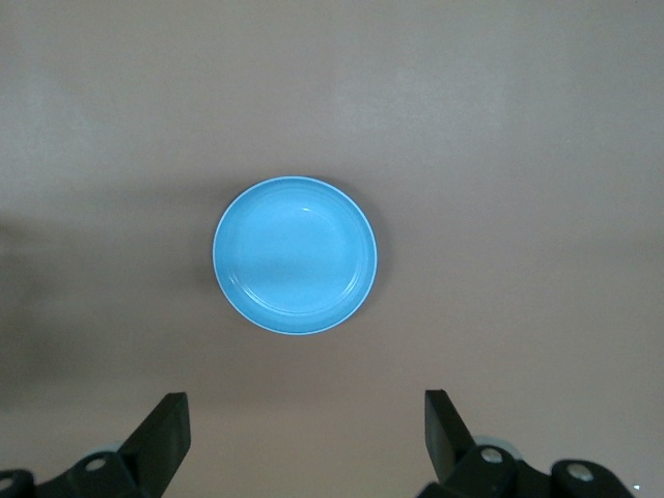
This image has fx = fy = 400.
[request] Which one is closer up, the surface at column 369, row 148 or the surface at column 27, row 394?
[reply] the surface at column 369, row 148
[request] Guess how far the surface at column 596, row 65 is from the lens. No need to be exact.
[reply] about 44 cm
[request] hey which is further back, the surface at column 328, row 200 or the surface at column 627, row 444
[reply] the surface at column 627, row 444
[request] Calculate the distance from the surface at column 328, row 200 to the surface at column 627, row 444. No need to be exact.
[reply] about 54 cm
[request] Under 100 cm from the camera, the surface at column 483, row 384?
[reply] yes
